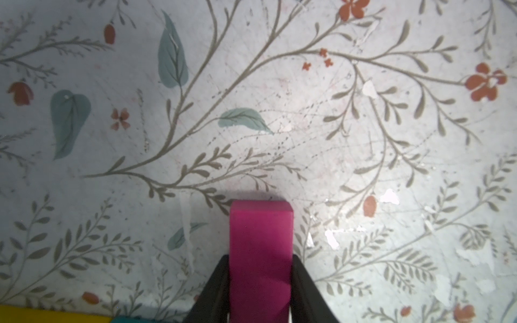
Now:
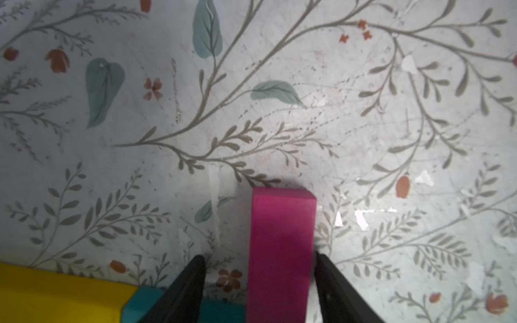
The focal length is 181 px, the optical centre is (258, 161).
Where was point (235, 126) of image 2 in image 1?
[204, 153]
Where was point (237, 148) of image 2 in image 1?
[206, 174]
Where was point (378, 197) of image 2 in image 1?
[347, 217]
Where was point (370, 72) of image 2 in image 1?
[333, 97]
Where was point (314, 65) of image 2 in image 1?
[278, 92]
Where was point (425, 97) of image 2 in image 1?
[386, 120]
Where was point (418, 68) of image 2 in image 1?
[378, 92]
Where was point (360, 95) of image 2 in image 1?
[325, 120]
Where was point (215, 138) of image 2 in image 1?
[184, 165]
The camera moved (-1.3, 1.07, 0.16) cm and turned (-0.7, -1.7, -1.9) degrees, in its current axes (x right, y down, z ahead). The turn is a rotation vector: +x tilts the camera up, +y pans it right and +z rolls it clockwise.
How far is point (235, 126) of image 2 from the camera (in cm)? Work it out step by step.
Same point in image 1: (204, 153)
Lens distortion: small
With the camera's turn undone = (204, 153) rotated by (0.7, 1.7, 1.9) degrees = (210, 149)
Shift in x = 210 − 235 = -25 px
Pixels from centre = 210 − 258 = -48 px
Depth = (focal length × move right − pixels from centre × move ahead) / shift = (181 × (-1.3) − (-48) × 0.16) / (-25) = (-235.3 − (-7.68)) / (-25) = -227.62 / (-25) = 9.1 cm
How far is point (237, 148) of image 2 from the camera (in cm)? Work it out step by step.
Same point in image 1: (206, 174)
Lens distortion: small
With the camera's turn undone = (206, 174) rotated by (0.7, 1.7, 1.9) degrees = (211, 170)
Shift in x = 211 − 237 = -26 px
Pixels from centre = 211 − 258 = -47 px
Depth = (focal length × move right − pixels from centre × move ahead) / shift = (181 × (-1.3) − (-47) × 0.16) / (-26) = (-235.3 − (-7.52)) / (-26) = -227.78 / (-26) = 8.8 cm
